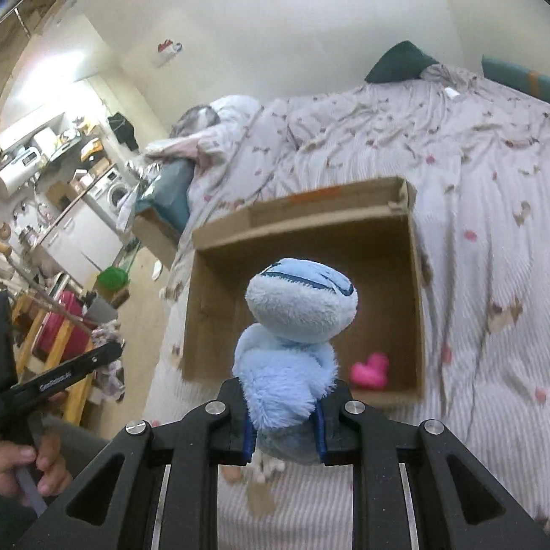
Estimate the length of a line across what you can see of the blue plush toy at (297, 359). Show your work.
True size ≈ 4.2 cm
Opposite edges: (237, 344), (336, 370)
Apparent size = √((336 - 237)² + (370 - 344)²) = 102 px
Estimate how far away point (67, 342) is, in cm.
121.8
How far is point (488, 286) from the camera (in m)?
0.276
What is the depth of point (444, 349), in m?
0.270
